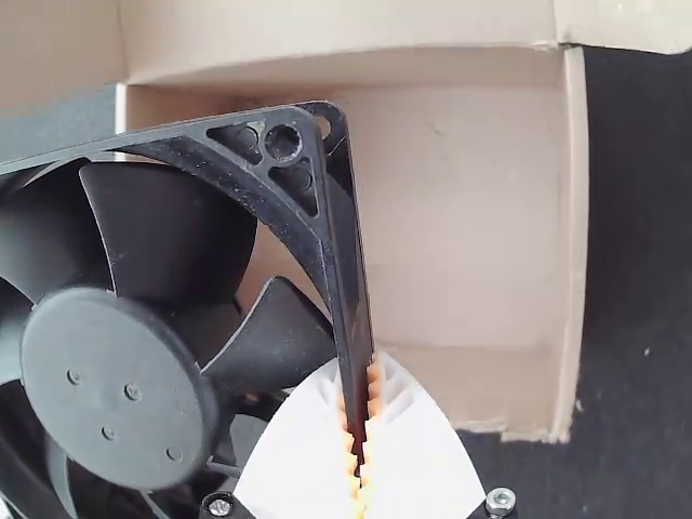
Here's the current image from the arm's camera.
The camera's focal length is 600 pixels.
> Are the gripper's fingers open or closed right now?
Closed on the fan's frame
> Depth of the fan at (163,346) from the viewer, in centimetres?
approx. 14.3 cm
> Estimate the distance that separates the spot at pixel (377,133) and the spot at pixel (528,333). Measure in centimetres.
approx. 11.9 cm
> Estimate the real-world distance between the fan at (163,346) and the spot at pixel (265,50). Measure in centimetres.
approx. 10.7 cm
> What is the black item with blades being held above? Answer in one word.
Box
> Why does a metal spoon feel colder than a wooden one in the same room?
Metal conducts heat away from your hand faster than wood does.
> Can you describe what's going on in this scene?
A gripper with white fingers and orange ridged pads is holding a black plastic cooling fan by the edge of its frame. Beneath the fan is an open cardboard box sitting on a dark surface.
